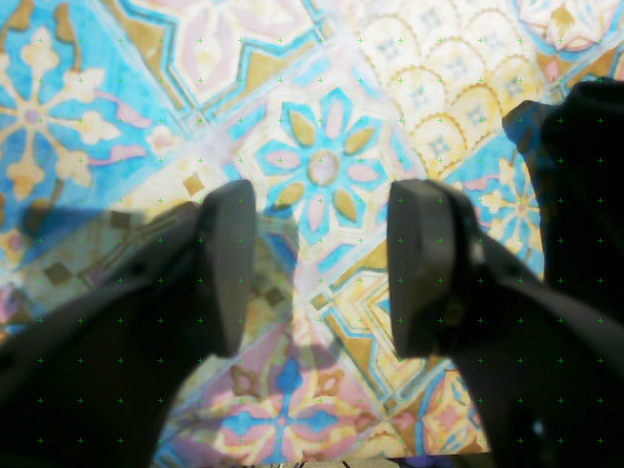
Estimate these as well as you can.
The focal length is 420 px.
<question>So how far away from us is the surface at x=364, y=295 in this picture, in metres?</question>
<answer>0.219</answer>
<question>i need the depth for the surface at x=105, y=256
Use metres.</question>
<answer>0.183</answer>
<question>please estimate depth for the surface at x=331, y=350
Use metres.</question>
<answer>0.218</answer>
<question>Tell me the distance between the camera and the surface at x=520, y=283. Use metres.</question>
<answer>0.077</answer>
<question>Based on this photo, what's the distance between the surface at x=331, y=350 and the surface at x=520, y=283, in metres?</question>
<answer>0.152</answer>
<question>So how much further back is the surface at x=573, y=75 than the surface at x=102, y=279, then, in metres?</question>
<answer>0.050</answer>
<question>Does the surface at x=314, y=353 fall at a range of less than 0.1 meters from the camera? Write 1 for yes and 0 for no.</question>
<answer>0</answer>
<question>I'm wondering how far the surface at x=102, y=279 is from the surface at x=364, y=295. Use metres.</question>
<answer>0.124</answer>
